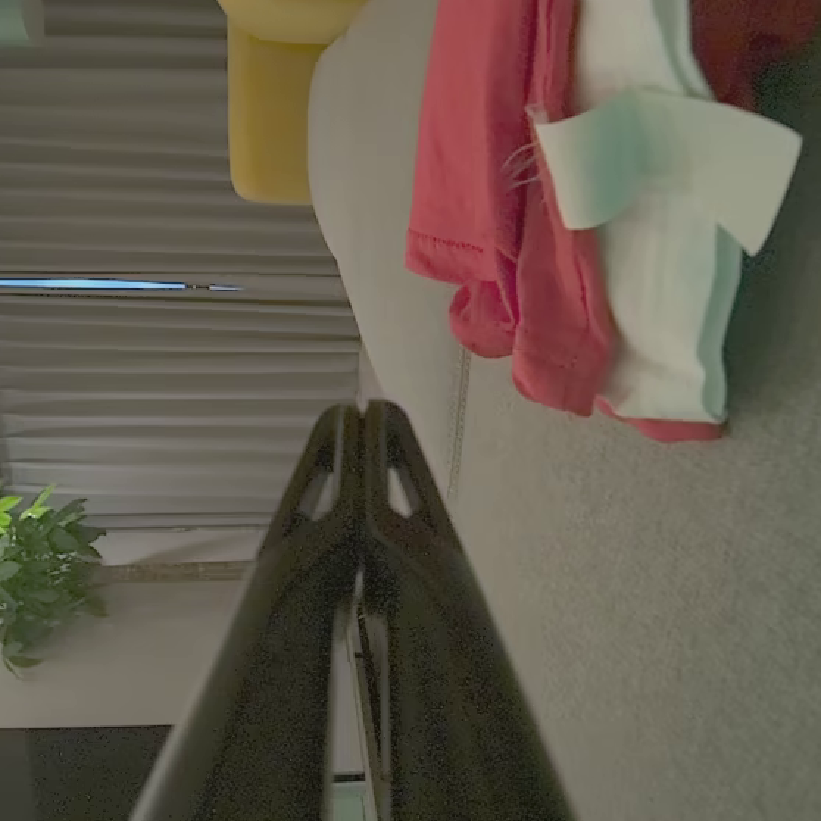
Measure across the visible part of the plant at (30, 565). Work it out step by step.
Physical span ≈ 72.8 cm
Opposite edges: (29, 507), (32, 666)
Span in pixels = √((32 − 29)² + (666 − 507)²) = 159 px
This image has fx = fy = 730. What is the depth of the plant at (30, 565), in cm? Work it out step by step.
Distance = focal length × physical span / span in pixels = 730 × 72.8 / 159 = 334.2 cm
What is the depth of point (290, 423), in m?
4.083
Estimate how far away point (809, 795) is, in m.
0.162
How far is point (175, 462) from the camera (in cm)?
414.7
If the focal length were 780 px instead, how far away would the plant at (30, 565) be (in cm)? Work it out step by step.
Distance = focal length × physical span / span in pixels = 780 × 72.8 / 159 = 357.1 cm
